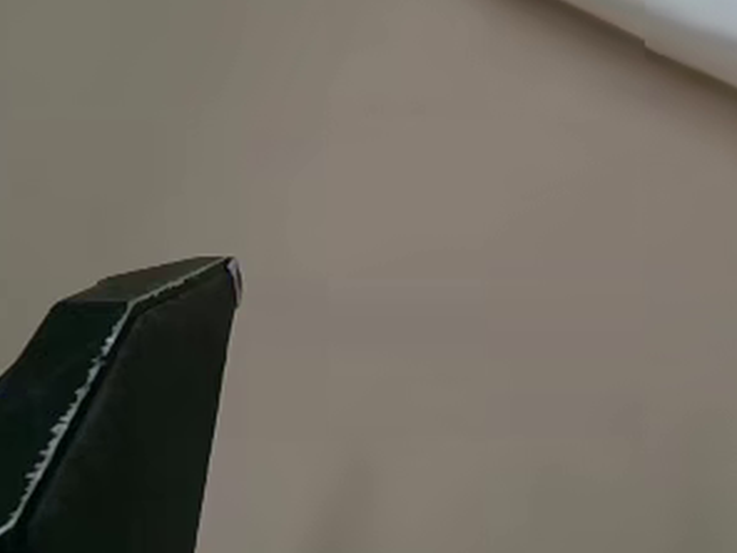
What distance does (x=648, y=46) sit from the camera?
28.5 centimetres

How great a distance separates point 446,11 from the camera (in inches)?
11.17

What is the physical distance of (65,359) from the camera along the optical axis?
71mm

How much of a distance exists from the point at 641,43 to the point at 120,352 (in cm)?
24.7

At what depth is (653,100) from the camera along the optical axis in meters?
0.275

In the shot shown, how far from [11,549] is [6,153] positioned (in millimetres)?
204

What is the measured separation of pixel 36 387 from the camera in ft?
0.225

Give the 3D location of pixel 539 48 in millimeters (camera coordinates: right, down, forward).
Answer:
(50, -67, 281)

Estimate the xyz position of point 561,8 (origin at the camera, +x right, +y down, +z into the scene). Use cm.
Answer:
(5.9, -8.1, 28.9)

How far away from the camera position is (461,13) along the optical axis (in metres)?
0.284

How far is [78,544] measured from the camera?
0.064m

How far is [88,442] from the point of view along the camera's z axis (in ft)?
0.216

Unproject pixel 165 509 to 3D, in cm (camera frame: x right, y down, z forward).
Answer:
(-1.6, 1.8, 8.0)

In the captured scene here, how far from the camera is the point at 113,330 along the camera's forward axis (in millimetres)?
74
